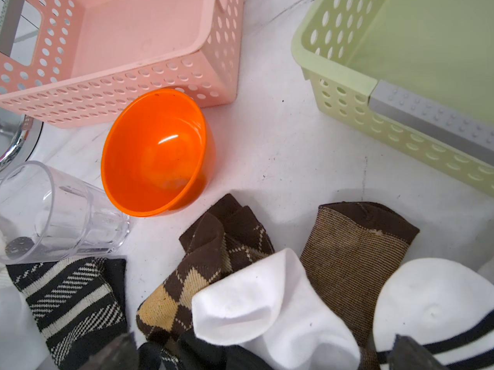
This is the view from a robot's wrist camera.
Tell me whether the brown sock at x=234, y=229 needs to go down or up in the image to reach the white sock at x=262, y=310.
Down.
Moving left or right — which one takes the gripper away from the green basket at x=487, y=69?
Left.
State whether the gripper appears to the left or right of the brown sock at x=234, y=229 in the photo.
Right.
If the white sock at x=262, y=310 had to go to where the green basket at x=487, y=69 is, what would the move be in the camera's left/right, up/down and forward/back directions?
17.9 centimeters right, 16.7 centimeters up and 3.1 centimeters forward.
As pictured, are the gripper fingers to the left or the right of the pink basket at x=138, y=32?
Right.
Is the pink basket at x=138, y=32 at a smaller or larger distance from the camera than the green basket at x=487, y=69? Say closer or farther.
Farther.
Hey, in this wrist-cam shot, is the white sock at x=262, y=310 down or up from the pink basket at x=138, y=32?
Down.
